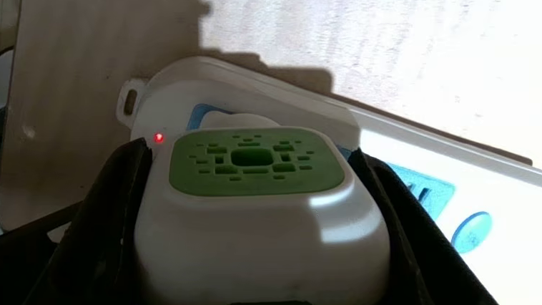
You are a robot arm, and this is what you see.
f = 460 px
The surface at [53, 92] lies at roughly 18 centimeters from the camera.
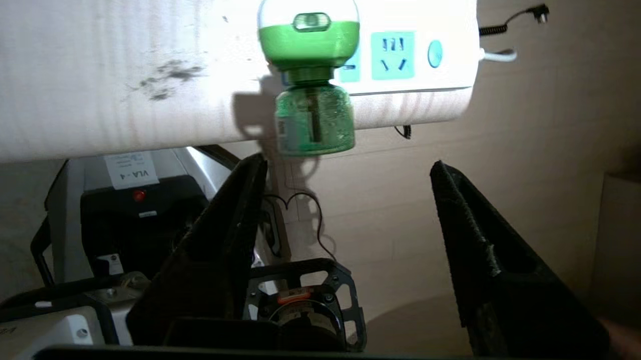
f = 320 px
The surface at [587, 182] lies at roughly 121 centimeters from the camera.
